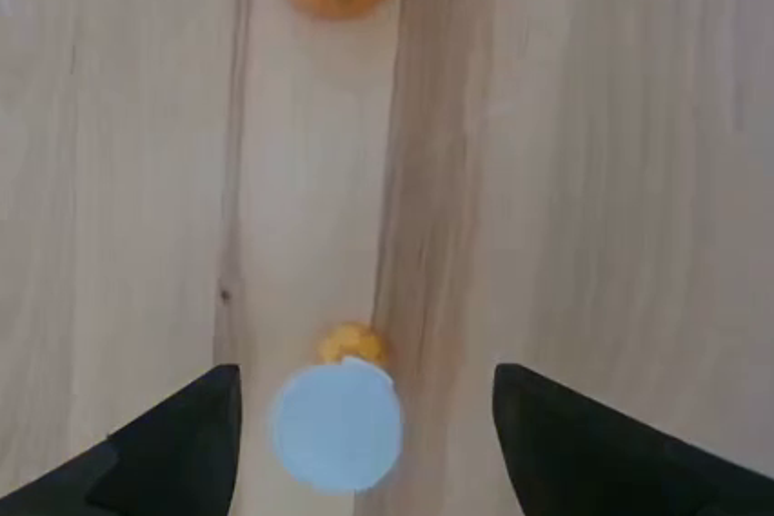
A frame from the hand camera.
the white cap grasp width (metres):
0.026
